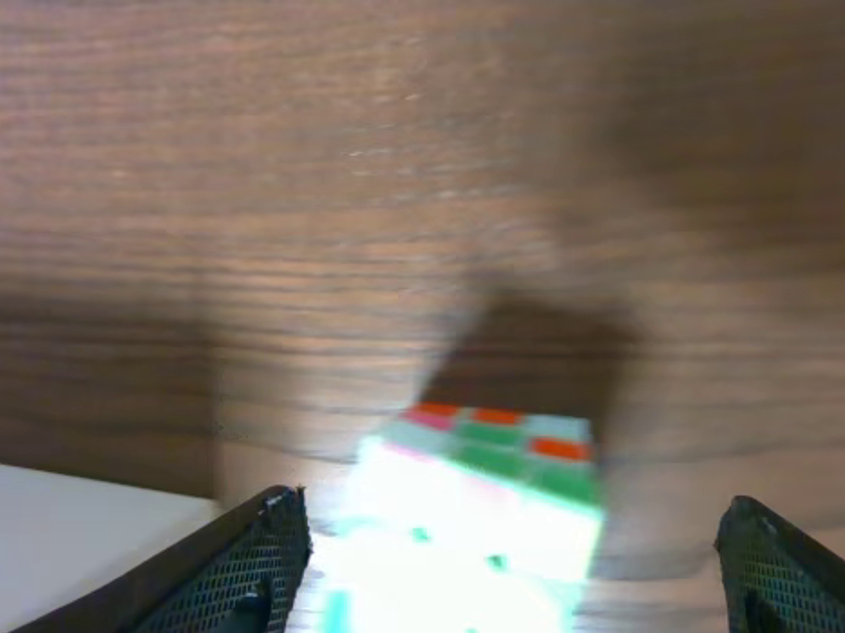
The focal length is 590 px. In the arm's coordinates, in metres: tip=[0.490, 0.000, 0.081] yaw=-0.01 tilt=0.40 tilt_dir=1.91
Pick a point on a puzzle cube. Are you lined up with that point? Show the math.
Puzzle cube: pixel (471, 516)
Going straight down, the gripper lands at: (535, 462)
Gap right in the picture: about -0.013 m
Gap up in the picture: about -0.009 m
Picture right, in the arm's axes = (cos(yaw), sin(yaw)) = (cos(-0.01), sin(-0.01)) = (1.000, -0.010)
Picture up, in the arm's axes = (-sin(yaw), cos(yaw)) = (0.010, 1.000)
Move = gap right * picture right + gap up * picture up = -0.013 * (1.000, -0.010) + (-0.009) * (0.010, 1.000) = (-0.013, -0.009) m
Target = tip + move = (0.490, 0.000) + (-0.013, -0.009) = (0.477, -0.009) m
Distance to move = sqrt((-0.013)^2 + (-0.009)^2) = 0.016 m
Lined up (within 0.02 m)? 0.016 < 0.02, so yes
